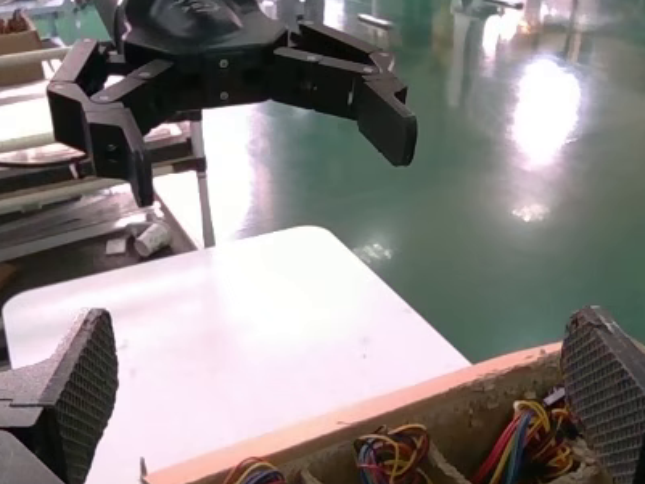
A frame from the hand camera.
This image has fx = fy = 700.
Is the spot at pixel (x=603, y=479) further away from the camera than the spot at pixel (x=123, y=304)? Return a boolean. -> false
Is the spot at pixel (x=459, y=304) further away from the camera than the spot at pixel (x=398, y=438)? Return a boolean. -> true
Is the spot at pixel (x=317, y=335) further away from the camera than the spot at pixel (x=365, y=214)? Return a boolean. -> false
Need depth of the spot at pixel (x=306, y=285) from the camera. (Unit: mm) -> 1074 millimetres
